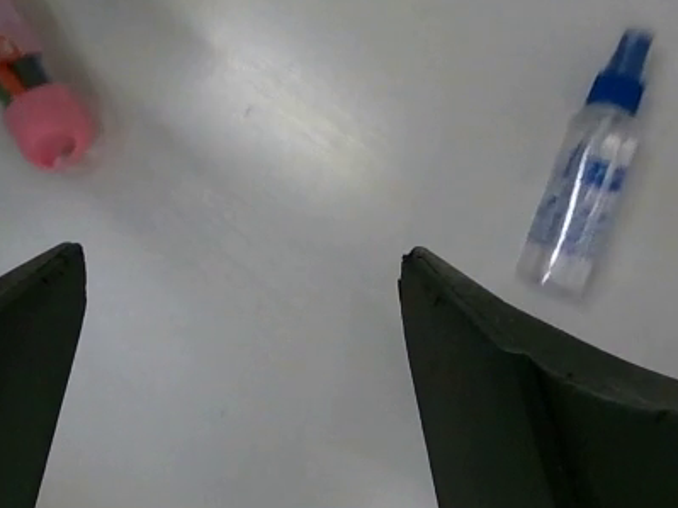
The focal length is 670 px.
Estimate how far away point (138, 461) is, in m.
0.38
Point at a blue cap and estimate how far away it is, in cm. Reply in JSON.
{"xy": [619, 85], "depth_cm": 30.9}
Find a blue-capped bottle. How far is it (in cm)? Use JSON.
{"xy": [575, 218], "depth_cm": 31.0}
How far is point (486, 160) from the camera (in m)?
0.34
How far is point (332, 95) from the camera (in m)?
0.37
